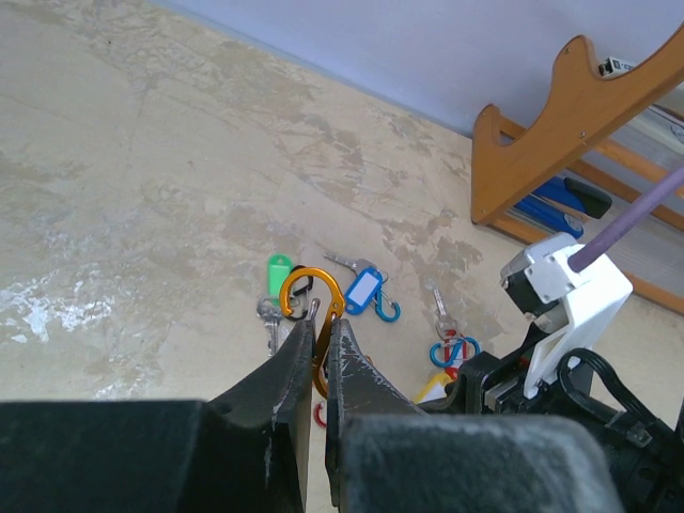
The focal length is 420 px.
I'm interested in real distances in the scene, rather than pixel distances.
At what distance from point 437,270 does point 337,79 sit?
0.278 meters

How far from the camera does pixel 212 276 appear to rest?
1.100 feet

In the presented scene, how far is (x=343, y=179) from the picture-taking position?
17.19 inches

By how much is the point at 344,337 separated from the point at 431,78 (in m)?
0.496

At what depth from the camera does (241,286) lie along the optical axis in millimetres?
341

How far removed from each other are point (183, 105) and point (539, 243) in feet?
1.137

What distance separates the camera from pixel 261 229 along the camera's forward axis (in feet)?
1.219

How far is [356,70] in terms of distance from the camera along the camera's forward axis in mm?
527

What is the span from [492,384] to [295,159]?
0.965 ft

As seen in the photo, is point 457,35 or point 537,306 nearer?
point 537,306

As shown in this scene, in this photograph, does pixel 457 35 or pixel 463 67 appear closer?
pixel 457 35

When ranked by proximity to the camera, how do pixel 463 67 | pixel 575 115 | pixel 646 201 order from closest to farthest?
pixel 646 201
pixel 575 115
pixel 463 67

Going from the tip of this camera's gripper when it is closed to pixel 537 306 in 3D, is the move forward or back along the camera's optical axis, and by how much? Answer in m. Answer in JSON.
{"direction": "forward", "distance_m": 0.051}

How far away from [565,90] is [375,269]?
26.0 centimetres

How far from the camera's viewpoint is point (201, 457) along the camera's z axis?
0.112 feet

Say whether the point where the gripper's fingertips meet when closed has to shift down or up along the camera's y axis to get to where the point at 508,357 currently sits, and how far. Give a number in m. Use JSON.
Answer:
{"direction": "down", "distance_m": 0.028}

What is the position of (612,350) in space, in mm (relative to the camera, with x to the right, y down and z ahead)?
(318, 108, 492)

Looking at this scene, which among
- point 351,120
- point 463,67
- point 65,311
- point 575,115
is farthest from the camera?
point 463,67

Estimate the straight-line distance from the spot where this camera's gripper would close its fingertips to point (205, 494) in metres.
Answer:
0.113

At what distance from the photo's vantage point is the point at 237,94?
0.429m

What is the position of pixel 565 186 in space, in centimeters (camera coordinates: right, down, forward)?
(26.3, -8.8, 49.6)

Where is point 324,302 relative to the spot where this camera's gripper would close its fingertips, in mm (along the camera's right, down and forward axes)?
(-12, 13, 217)

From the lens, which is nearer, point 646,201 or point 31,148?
point 646,201

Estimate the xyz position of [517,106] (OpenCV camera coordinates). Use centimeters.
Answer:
(22.8, -20.6, 55.3)

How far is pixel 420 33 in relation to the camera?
0.483 metres

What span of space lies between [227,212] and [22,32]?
0.781 feet

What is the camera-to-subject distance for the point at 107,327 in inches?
11.35
